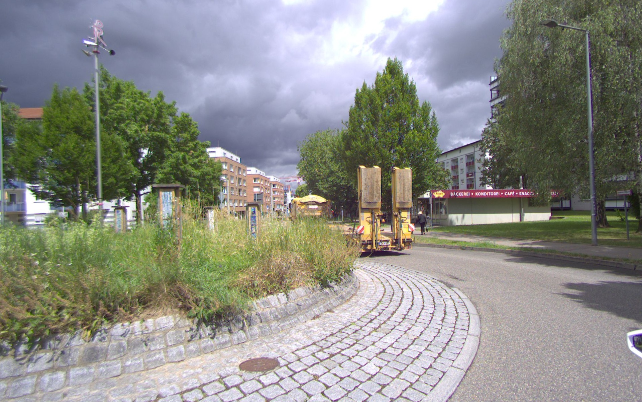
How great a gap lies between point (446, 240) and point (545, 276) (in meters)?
8.55

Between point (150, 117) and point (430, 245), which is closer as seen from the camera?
point (430, 245)

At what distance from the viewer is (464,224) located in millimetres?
26316

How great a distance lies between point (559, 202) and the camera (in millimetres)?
43004

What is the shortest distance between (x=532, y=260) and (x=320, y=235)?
7623 mm

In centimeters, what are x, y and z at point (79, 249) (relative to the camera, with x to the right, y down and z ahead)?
(-263, 48, 354)

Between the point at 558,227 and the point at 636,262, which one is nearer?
the point at 636,262

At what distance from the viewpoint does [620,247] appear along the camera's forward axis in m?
11.4

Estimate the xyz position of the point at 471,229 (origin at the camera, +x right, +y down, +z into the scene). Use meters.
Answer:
(9.59, 1.65, 21.25)

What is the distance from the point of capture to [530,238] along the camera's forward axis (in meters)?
15.3

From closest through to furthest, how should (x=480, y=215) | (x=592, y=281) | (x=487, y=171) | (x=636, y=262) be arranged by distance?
(x=592, y=281), (x=636, y=262), (x=480, y=215), (x=487, y=171)

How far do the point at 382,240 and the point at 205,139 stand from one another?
88.8 feet

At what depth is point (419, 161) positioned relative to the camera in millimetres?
18807

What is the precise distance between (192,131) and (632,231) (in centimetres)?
3512

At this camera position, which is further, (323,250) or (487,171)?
(487,171)

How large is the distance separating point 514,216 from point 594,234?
19.0 meters

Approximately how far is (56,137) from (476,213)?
33368 mm

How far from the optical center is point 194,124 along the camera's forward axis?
33.8 meters

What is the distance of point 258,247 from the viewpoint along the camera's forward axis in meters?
4.47

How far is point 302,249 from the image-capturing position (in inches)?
215

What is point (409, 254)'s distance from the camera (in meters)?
12.5

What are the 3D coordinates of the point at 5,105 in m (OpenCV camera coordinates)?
(-20.89, -6.19, 21.63)

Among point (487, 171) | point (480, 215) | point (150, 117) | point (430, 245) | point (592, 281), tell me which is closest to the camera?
point (592, 281)
